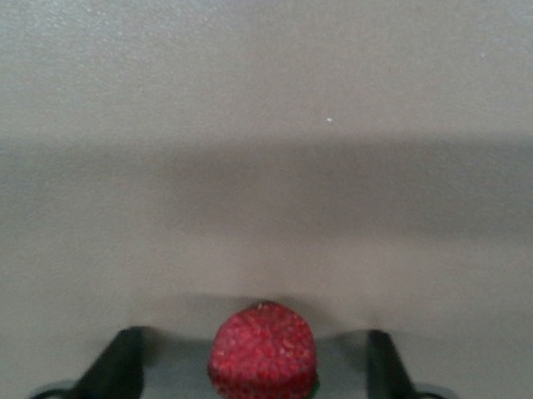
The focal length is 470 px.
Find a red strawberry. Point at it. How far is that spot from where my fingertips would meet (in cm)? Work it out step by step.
Where the fingertips would meet: pixel (258, 349), depth ≈ 16.4 cm
Red strawberry: pixel (264, 349), depth ≈ 13.4 cm
Forward = object depth - fingertip depth = 13.4 - 16.4 = -3.0 cm
Right of the fingertips ≈ 0.4 cm
Down from the fingertips ≈ -1.1 cm
Straight-line distance = √(forward² + right² + down²) = √((-3.0)² + 0.4² + (-1.1)²) = 3.2 cm
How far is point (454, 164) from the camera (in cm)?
13.5
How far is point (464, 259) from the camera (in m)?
0.14
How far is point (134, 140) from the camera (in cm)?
13.5
